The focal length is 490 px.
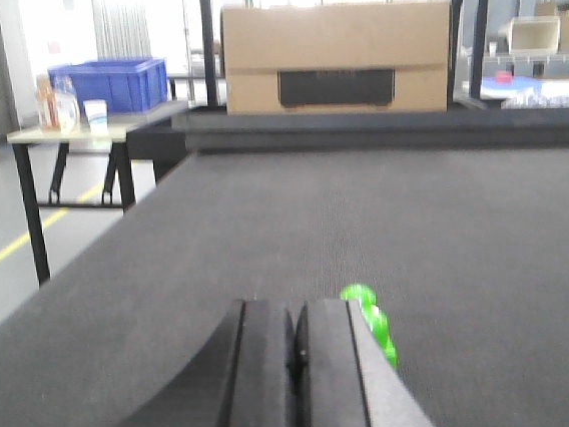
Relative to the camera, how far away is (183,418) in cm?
7.4

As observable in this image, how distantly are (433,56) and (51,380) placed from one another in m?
0.88

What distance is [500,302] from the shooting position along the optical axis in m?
0.46

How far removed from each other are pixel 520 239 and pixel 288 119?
55.0cm

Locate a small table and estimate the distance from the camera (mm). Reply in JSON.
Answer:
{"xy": [69, 137], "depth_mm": 1484}

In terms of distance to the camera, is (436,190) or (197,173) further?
(197,173)

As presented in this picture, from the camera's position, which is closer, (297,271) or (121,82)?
(297,271)

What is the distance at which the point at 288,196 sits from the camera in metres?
0.76

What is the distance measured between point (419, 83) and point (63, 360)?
2.751ft

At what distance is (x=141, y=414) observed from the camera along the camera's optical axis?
0.247 feet

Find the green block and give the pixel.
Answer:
(369, 319)

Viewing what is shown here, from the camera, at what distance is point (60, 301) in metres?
0.49

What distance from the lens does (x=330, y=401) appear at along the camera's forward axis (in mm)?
79

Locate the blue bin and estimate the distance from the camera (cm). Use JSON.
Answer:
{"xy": [111, 81], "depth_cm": 161.9}

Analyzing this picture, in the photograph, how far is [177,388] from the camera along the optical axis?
0.08 meters

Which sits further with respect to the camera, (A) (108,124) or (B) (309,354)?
(A) (108,124)

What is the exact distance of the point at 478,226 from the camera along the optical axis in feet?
2.05

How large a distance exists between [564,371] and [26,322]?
17.40 inches

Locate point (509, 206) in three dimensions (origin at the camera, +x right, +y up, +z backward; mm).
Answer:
(310, 9, -690)

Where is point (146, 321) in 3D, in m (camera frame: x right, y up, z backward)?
(-0.122, -0.095, -0.447)
